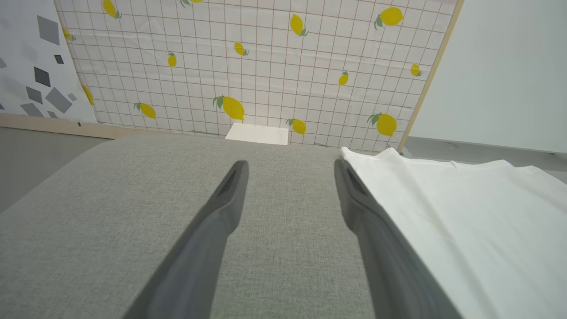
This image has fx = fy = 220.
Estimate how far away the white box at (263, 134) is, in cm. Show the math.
Real size ~ 22.3 cm
Edge pixels: (229, 130), (288, 137)
Size in pixels = sqrt((288 - 229)**2 + (137 - 130)**2) = 59 px
Depth = focal length * real size / size in pixels = 220 * 22.3 / 59 = 83.2 cm
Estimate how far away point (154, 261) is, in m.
0.177
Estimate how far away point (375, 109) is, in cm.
80.7
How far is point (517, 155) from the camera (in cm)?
107.8
